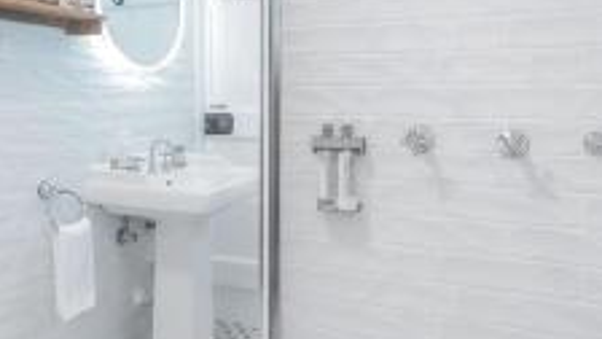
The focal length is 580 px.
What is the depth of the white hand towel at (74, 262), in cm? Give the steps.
Endpoints: (72, 221), (76, 318)
Actual size: about 22.4 cm
Size in the image = sqrt((76 - 72)^2 + (318 - 221)^2) = 97 px
Distance = focal length * actual size / size in the image = 580 * 22.4 / 97 = 133.9 cm
